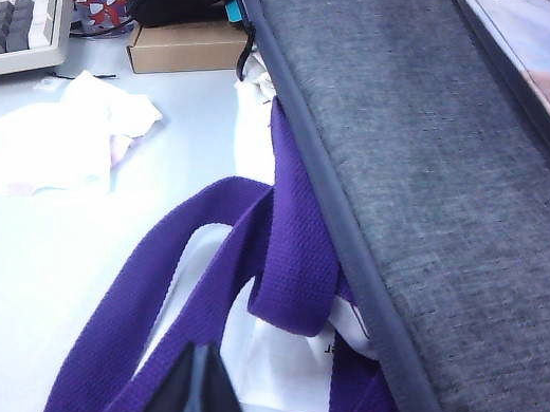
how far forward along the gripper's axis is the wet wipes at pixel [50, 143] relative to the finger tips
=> 25.7 cm
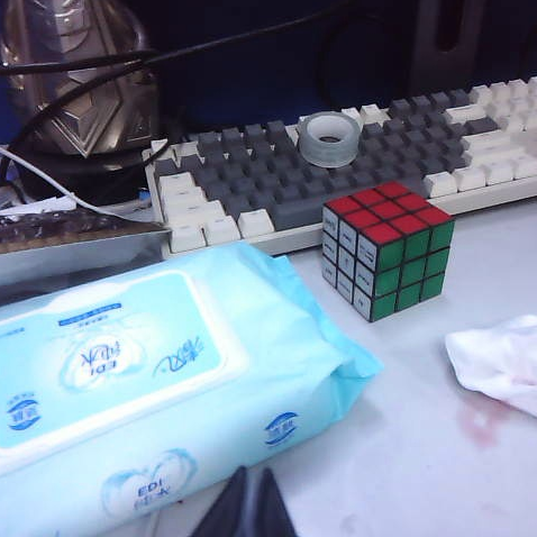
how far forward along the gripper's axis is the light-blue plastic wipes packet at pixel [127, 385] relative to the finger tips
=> 9.1 cm
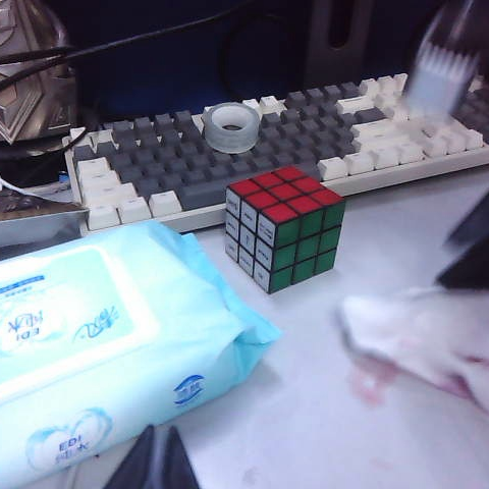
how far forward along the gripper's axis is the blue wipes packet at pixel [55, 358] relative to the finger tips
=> 8.7 cm
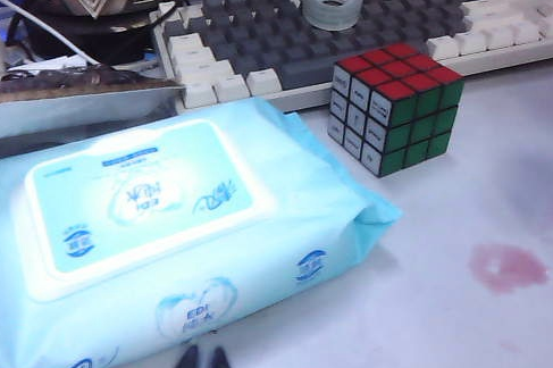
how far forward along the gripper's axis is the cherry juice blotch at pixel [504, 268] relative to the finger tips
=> 13.7 cm
